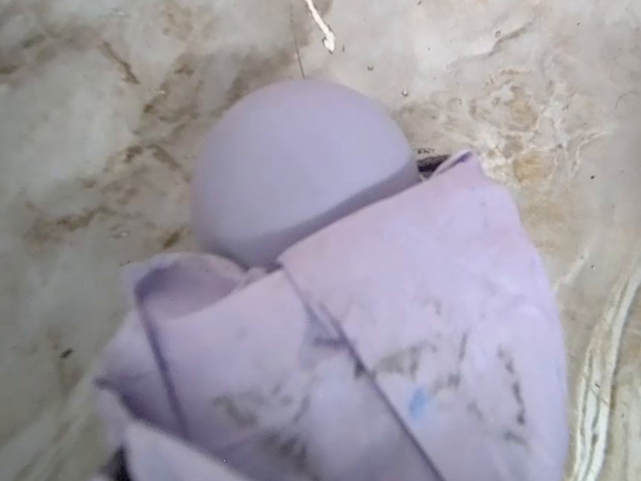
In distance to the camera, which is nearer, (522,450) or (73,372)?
(522,450)

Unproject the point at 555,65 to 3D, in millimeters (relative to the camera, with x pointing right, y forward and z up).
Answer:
(66, 128, 46)

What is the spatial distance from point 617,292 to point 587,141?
0.130 feet

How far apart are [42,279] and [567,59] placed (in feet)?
0.446

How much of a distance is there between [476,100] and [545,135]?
22mm

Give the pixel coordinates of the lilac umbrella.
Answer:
[339, 362]

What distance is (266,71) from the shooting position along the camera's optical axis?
11.6cm

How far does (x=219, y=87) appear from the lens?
115mm

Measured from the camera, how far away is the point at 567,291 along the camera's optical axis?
12.4cm

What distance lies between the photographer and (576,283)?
0.125m

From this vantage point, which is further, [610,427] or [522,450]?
[610,427]

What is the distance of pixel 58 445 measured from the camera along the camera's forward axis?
107 millimetres

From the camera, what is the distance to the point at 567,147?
12.7 centimetres

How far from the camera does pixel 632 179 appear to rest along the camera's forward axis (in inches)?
5.12

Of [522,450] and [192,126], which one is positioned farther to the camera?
[192,126]

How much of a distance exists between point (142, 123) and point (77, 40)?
2.1 centimetres

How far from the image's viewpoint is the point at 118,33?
112 millimetres

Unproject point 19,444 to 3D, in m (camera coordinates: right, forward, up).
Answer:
(-0.054, 0.106, -0.034)
